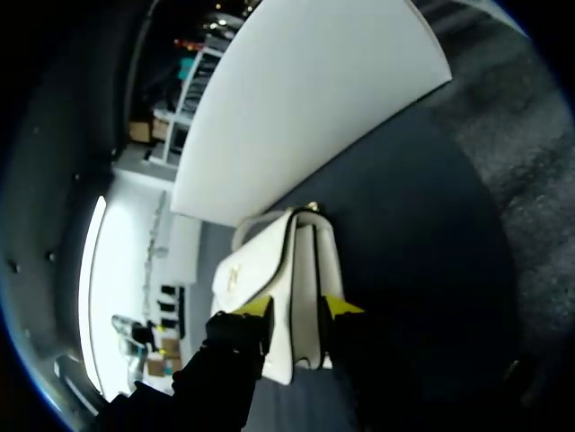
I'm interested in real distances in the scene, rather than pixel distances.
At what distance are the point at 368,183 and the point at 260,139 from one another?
109 millimetres

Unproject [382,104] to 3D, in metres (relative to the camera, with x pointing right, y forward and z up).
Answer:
(0.077, 0.135, 0.107)

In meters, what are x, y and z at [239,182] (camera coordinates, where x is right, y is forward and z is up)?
(-0.072, 0.229, 0.052)

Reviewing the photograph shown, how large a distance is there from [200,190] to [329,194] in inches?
6.59

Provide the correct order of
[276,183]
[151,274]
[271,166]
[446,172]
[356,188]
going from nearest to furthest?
[446,172]
[356,188]
[271,166]
[276,183]
[151,274]

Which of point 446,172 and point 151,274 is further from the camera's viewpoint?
point 151,274

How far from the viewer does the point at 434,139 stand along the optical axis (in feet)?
0.343

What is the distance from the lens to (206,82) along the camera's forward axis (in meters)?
1.681

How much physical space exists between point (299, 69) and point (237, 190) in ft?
0.572

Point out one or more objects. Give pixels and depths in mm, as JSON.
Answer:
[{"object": "bag", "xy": [278, 270], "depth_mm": 133}]

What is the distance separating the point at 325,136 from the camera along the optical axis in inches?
6.79

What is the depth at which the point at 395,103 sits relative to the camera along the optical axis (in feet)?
0.430

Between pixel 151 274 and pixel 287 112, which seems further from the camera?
pixel 151 274

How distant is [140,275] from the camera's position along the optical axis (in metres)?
1.990

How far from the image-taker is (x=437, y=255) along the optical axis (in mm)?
94

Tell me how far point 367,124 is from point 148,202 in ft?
12.038

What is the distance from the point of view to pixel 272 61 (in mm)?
99

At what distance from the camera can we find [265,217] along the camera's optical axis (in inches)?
10.99
